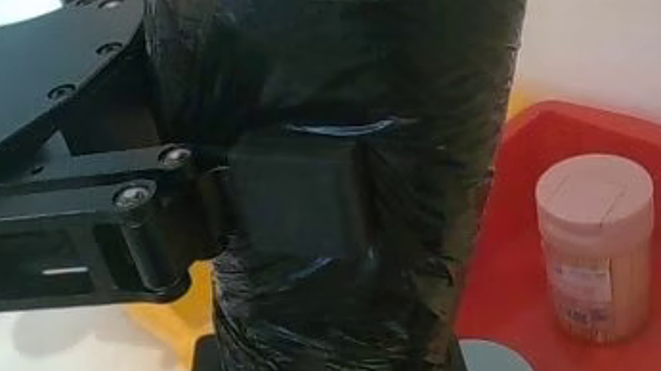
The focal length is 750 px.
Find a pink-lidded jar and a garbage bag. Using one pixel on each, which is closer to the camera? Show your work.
Pink-lidded jar: pixel (593, 197), depth ≈ 33.0 cm
Garbage bag: pixel (356, 14), depth ≈ 9.6 cm
Depths: 9.6 < 33.0
Answer: garbage bag
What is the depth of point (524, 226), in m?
0.430
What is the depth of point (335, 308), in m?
0.132
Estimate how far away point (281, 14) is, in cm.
9.8
